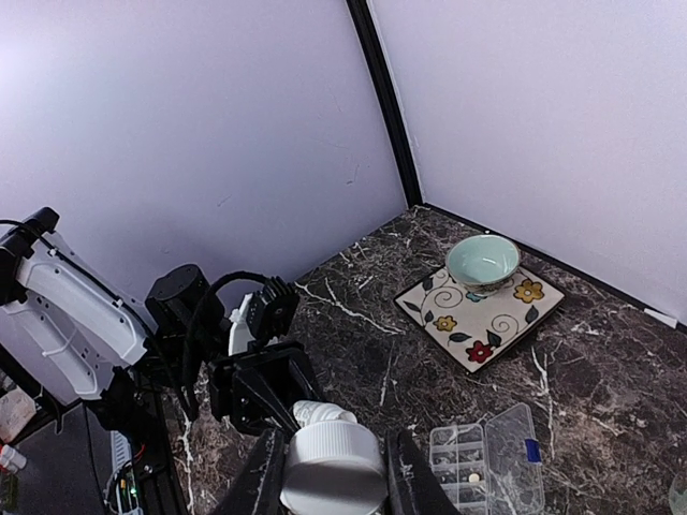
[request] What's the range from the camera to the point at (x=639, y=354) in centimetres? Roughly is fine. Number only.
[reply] 37
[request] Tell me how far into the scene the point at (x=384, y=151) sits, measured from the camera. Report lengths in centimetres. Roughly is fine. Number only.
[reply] 84
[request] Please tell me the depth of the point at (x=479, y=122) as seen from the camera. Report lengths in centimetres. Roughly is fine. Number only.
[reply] 59
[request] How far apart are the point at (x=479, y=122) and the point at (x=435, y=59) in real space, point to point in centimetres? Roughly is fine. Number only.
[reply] 14
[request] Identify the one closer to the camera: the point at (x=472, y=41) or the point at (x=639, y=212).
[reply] point at (x=639, y=212)
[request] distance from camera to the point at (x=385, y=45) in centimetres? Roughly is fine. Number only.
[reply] 69
